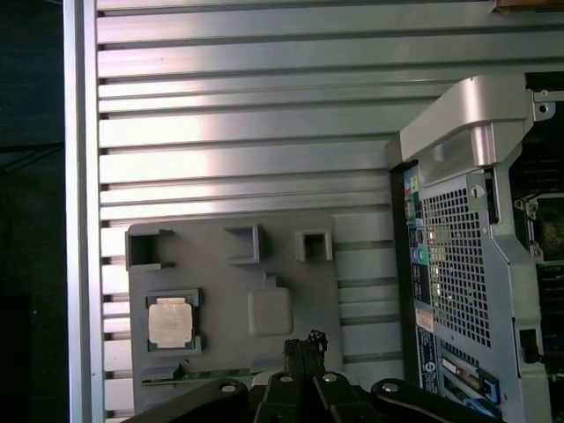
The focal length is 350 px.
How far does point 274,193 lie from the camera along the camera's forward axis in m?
0.381

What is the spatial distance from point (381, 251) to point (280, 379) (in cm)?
28.8

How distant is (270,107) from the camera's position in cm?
38.7

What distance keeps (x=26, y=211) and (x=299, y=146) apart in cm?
123.3

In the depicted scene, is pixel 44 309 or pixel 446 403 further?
pixel 44 309

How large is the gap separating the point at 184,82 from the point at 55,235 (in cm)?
108.5

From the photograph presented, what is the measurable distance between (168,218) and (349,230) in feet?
0.644

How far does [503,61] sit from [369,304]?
31.6cm

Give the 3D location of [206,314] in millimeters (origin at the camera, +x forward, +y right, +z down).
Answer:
(365, -78, 102)

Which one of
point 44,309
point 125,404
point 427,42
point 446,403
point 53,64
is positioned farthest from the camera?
point 53,64

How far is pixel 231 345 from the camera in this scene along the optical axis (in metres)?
0.363

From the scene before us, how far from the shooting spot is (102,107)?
0.386m

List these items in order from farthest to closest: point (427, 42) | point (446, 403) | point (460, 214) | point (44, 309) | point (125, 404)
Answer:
point (44, 309), point (427, 42), point (125, 404), point (460, 214), point (446, 403)

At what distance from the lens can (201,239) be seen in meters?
0.371

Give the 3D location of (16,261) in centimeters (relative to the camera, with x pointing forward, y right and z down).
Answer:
(119.5, -91.6, 15.6)

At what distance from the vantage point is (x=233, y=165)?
1.255ft

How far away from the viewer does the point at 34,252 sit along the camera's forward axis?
119.9 centimetres

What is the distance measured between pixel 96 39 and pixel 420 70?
370 millimetres

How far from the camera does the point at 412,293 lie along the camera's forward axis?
1.172 feet

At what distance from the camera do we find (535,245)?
0.359 meters

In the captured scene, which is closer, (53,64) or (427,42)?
(427,42)

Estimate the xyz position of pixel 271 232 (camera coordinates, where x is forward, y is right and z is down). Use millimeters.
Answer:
(374, -10, 17)

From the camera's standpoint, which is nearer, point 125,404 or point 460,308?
point 460,308
